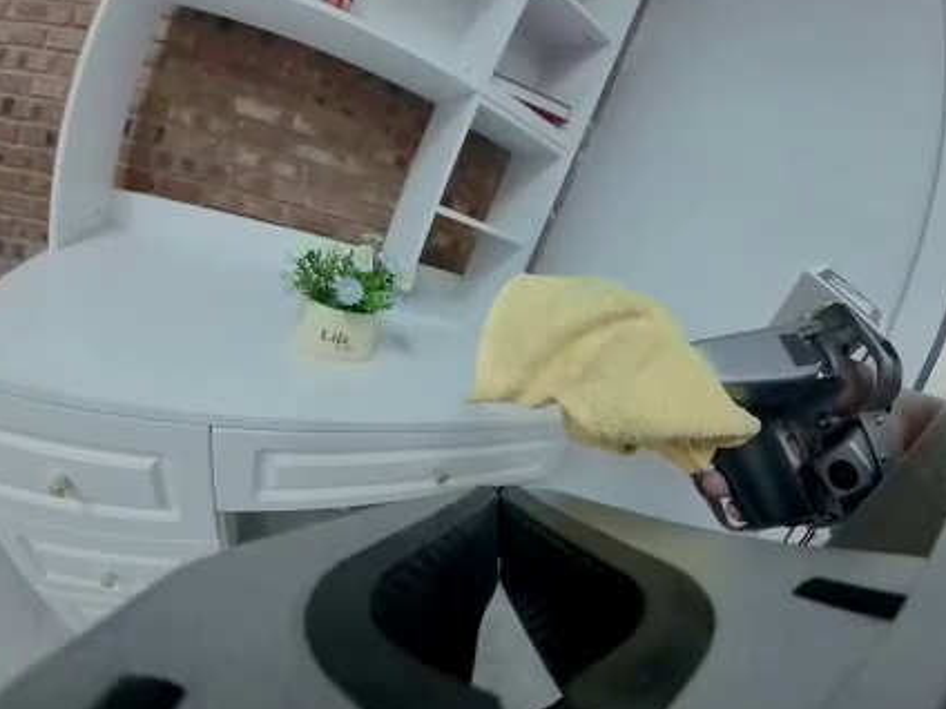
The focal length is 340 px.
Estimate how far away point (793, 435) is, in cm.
14.3
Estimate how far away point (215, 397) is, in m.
0.302
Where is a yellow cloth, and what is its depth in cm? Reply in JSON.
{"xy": [594, 346], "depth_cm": 13.5}
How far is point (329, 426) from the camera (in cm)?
36.3
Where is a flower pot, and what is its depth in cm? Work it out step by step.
Location: (338, 335)
Edges: (297, 325), (375, 342)
Apparent size = sqrt((375 - 297)^2 + (342 - 325)^2) = 80 px
Physical size: about 11.8 cm
Distance = focal length * physical size / apparent size = 340 * 11.8 / 80 = 50.2 cm
